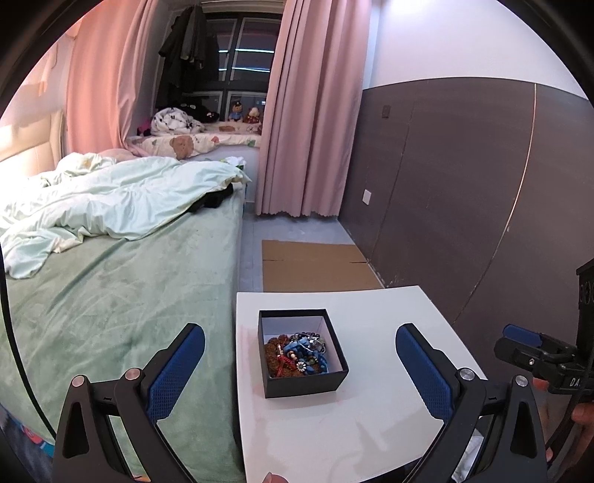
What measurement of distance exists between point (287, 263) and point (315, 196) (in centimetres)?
71.9

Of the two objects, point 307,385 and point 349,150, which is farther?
point 349,150

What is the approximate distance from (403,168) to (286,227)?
0.968 metres

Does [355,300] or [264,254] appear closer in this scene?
[355,300]

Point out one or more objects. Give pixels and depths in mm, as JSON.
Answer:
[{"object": "small black box", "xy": [303, 385], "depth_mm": 255}, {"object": "white table", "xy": [371, 420], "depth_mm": 246}, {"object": "big bed", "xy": [123, 282], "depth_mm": 381}]

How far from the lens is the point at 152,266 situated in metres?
0.450

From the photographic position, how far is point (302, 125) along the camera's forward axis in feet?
4.683

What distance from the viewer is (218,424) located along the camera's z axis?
0.220 m

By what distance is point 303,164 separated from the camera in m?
1.578

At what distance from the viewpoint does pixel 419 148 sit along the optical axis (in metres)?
0.930

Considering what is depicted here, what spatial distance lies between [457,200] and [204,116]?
7.773ft

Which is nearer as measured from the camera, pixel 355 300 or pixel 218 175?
pixel 355 300

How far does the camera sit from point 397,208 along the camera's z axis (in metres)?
1.159

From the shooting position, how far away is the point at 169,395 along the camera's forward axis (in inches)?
2.57

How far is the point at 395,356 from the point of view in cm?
34.8

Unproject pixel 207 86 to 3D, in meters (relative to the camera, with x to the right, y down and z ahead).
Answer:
(-1.024, -1.922, 1.872)

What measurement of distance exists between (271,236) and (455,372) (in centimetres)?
156.9

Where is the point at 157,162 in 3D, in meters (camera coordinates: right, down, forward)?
(-0.781, -0.531, 1.004)
